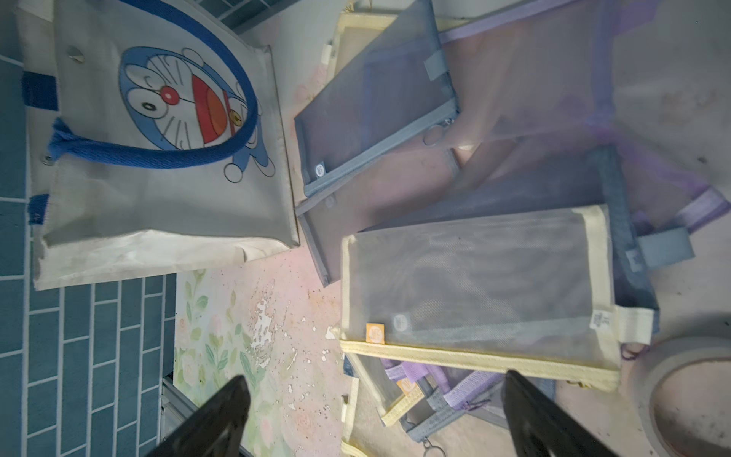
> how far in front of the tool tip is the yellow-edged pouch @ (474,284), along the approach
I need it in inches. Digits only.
4.4
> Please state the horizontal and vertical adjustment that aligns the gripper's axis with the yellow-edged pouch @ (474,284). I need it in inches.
3.4 to the right; 1.6 down
